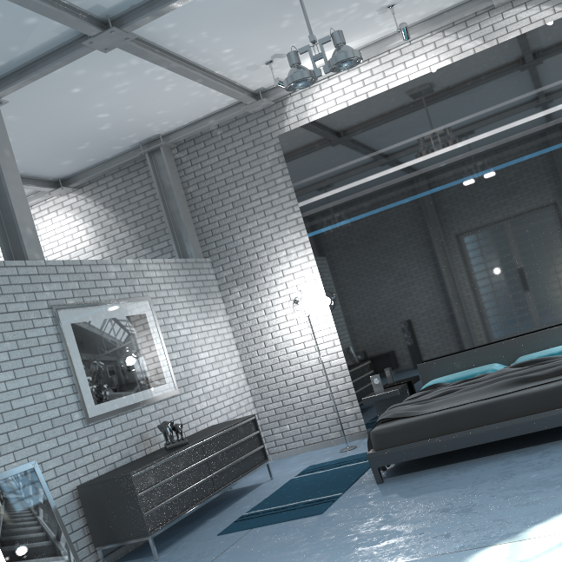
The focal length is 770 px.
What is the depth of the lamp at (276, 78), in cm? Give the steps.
Edge pixels: (270, 59), (283, 88)
Actual size ≈ 31.9 cm
Size in the image = √((283 − 270)² + (88 − 59)²) = 32 px
Distance from the camera = focal length × actual size / size in the image = 770 × 31.9 / 32 = 767.6 cm
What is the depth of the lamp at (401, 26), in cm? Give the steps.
Edge pixels: (391, 3), (408, 41)
Actual size ≈ 38.3 cm
Size in the image = √((408 − 391)² + (41 − 3)²) = 42 px
Distance from the camera = focal length × actual size / size in the image = 770 × 38.3 / 42 = 702.2 cm
